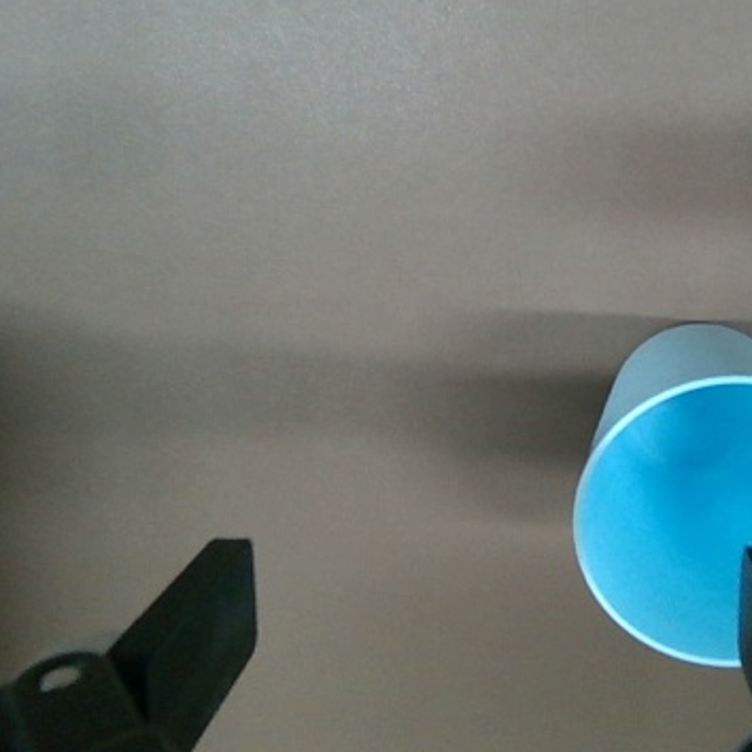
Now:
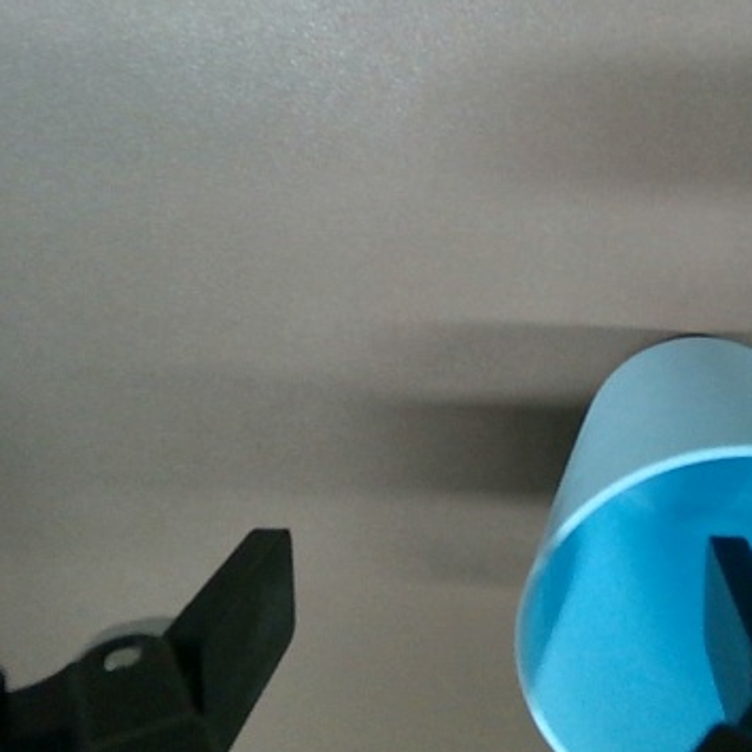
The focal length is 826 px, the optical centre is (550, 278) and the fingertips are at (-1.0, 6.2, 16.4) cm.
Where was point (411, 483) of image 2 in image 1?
[472, 435]
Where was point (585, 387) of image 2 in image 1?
[613, 361]
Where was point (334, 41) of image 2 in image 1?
[429, 94]
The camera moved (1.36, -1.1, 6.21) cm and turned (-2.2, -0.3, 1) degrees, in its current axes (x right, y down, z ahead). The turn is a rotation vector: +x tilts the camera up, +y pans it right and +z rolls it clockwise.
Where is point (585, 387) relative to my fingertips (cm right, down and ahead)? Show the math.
In image 1: (613, 361)
Lens distortion: small
With the camera's turn undone = (613, 361) rotated by (2.2, 0.3, -1) degrees = (618, 328)
Disparity in y = 328 - 387 = -59 px
Pixels from centre = 328 - 278 = 50 px
Depth = (focal length * move down - pixels from centre * move ahead) / disparity = (826 * (-1.1) - 50 * 6.21) / (-59) = (-908.6 - 310.5) / (-59) = -1219.1 / (-59) = 20.7 cm
Right of the camera = (x - centre x) * depth / focal length = (585 - 550) * 20.7 / 826 = 0.9 cm
Down from the camera = (y - centre y) * depth / focal length = (387 - 278) * 20.7 / 826 = 2.7 cm
Offset = (right, down, depth) - fingertips = (0.9, 2.7, 20.7) - (-1.0, 6.2, 16.4) = (1.9, -3.5, 4.3) cm
Is that point where the fingertips would close? no
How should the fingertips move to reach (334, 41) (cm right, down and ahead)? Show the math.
In image 1: (429, 94)
Lens distortion: small
With the camera's turn undone = (429, 94) rotated by (2.2, 0.3, -1) degrees = (429, 63)
Disparity in x = 429 - 334 = 95 px
Pixels from centre = 429 - 550 = -121 px
Depth = (focal length * move right - pixels from centre * move ahead) / disparity = (826 * 1.36 - (-121) * 6.21) / 95 = (1123.36 - (-751.41)) / 95 = 1874.77 / 95 = 19.7 cm
Right of the camera = (x - centre x) * depth / focal length = (334 - 550) * 19.7 / 826 = -5.2 cm
Down from the camera = (y - centre y) * depth / focal length = (41 - 278) * 19.7 / 826 = -5.7 cm
Offset = (right, down, depth) - fingertips = (-5.2, -5.7, 19.7) - (-1.0, 6.2, 16.4) = (-4.2, -11.9, 3.3) cm
Is that point where the fingertips would close? no
